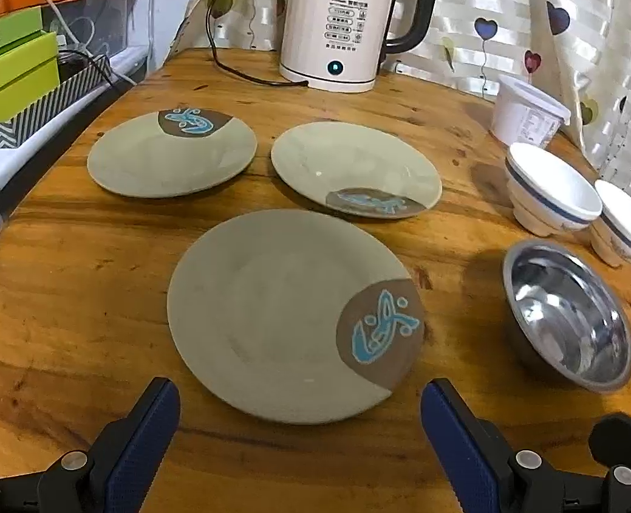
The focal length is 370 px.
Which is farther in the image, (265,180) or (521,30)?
(521,30)

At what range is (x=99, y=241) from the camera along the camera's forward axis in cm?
23.7

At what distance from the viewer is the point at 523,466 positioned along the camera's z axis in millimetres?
66

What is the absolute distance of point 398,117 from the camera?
0.457 m

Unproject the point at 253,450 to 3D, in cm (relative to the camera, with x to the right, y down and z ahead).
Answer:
(-2.9, 9.3, 16.2)

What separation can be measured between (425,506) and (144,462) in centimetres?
14.5

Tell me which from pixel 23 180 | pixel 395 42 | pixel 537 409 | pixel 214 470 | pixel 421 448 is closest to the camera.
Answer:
pixel 214 470

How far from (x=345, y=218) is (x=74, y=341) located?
212 mm

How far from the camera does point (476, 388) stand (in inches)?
8.03

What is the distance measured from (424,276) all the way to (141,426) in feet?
0.726

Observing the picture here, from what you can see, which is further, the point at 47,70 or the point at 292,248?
the point at 47,70

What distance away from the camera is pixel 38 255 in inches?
8.61

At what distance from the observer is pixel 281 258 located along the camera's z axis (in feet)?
0.794

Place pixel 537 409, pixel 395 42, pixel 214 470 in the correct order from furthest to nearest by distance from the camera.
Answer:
pixel 395 42, pixel 537 409, pixel 214 470

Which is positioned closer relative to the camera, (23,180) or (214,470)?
(214,470)

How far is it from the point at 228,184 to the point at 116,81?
1.258 ft

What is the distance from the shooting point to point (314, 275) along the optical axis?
238mm

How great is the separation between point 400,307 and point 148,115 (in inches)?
11.97

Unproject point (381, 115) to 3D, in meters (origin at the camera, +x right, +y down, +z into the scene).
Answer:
(0.086, -0.182, 0.452)

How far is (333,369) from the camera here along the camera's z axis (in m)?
0.193

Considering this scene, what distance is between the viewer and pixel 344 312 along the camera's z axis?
0.224 metres

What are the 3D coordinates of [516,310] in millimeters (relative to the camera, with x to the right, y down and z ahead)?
(121, 30, 200)

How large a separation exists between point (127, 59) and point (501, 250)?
2.128 ft
